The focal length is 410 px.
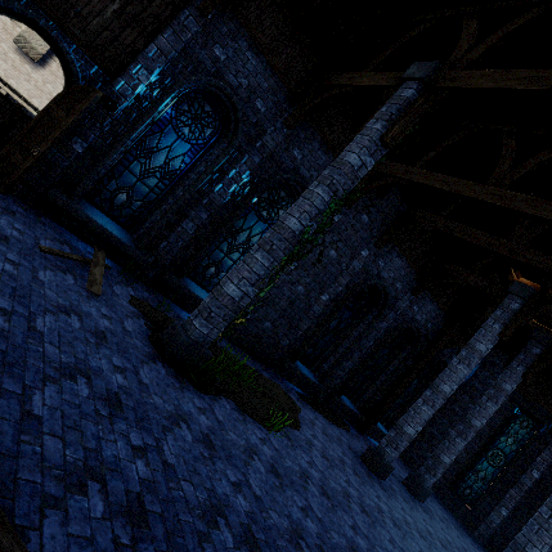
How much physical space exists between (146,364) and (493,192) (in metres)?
7.82

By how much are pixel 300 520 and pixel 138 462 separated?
9.06 ft

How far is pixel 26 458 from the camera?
10.4 feet

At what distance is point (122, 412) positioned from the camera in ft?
15.3

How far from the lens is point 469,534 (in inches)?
610

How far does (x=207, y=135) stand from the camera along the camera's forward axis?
1021 cm

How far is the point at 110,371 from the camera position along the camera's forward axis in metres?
5.27

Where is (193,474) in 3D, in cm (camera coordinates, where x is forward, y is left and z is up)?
(466, 91, -222)

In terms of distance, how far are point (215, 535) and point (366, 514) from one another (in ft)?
17.1

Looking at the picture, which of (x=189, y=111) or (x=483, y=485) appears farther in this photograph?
(x=483, y=485)

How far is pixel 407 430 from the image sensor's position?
465 inches

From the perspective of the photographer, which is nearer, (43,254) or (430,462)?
(43,254)

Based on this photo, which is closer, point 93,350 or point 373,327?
point 93,350

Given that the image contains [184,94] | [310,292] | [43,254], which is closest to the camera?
[43,254]

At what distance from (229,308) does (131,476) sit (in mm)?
3719

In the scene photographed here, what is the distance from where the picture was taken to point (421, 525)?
10.8 metres

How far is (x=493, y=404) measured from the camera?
13.6 m

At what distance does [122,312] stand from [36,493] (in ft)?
15.6

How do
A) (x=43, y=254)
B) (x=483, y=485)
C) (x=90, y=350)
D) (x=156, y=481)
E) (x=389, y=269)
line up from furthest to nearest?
(x=483, y=485), (x=389, y=269), (x=43, y=254), (x=90, y=350), (x=156, y=481)

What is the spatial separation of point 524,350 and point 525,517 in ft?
22.7

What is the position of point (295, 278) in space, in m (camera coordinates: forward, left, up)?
(12.50, -0.62, -0.07)

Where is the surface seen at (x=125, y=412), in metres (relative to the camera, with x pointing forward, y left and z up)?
(4.71, 1.67, -1.52)

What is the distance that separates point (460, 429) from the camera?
45.2 feet
